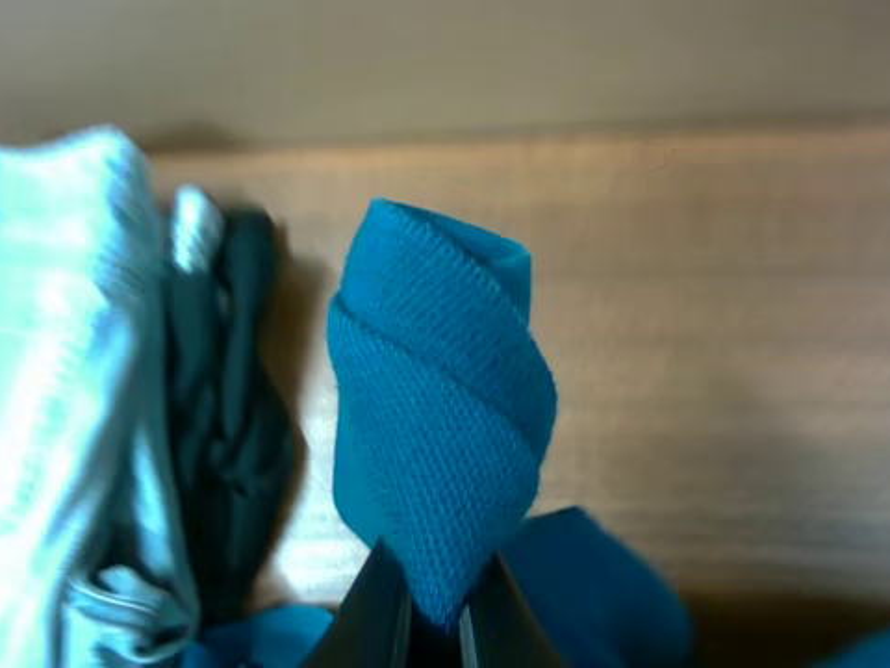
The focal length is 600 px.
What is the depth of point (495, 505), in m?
0.080
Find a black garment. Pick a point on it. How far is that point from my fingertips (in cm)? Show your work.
Where the fingertips would meet: at (436, 549), depth ≈ 9.5 cm
Black garment: at (228, 420), depth ≈ 31.4 cm
Ahead = object depth - fingertip depth = 31.4 - 9.5 = 21.9 cm
Right of the fingertips ≈ -11.0 cm
Down from the fingertips ≈ 1.0 cm
Total distance = √(ahead² + right² + down²) = √(21.9² + (-11.0)² + 1.0²) = 24.5 cm
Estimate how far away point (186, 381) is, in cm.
31.8
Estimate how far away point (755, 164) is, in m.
0.339
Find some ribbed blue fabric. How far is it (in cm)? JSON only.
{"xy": [447, 390], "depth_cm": 8.3}
